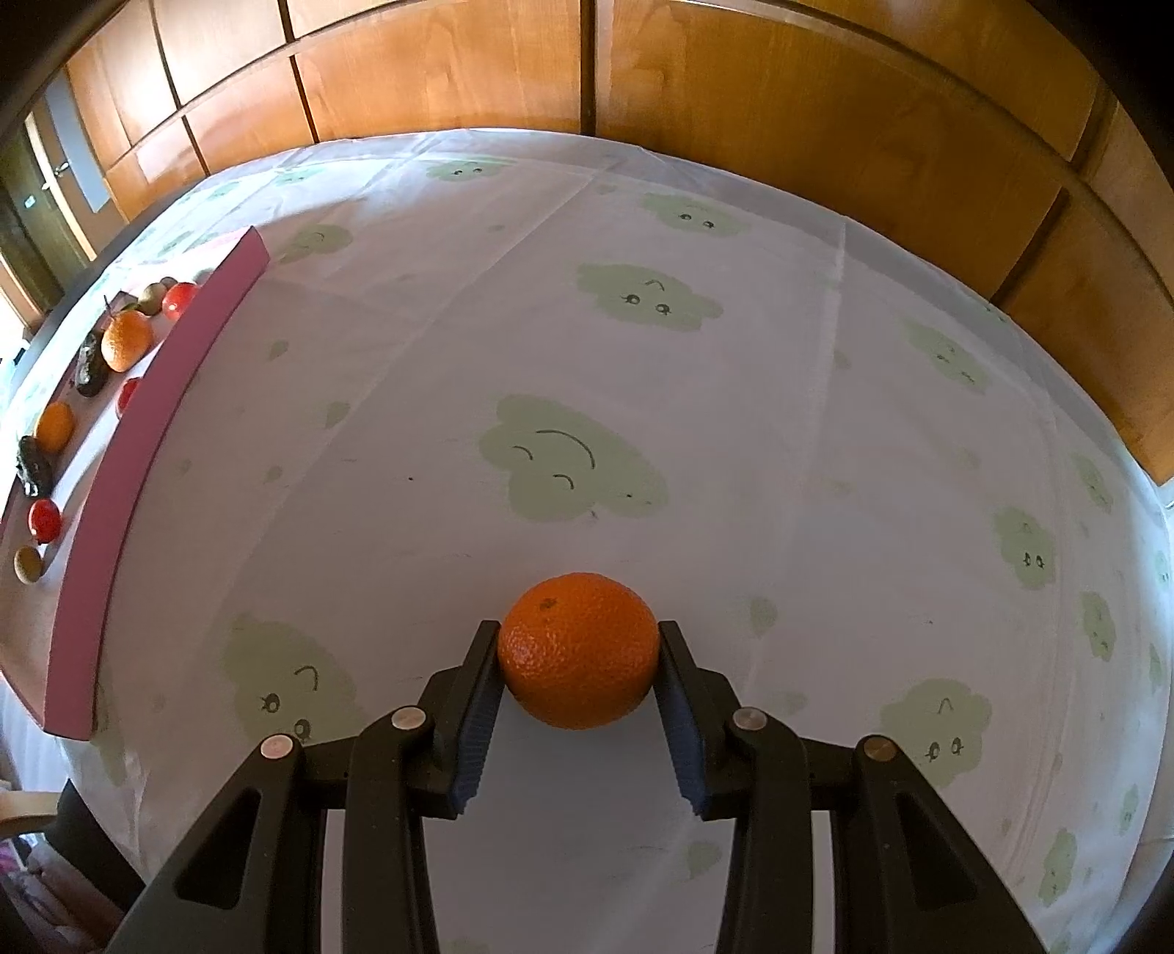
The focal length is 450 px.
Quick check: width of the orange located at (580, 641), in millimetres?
approximately 39 mm

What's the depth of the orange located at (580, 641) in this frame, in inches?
approximately 3.9 in

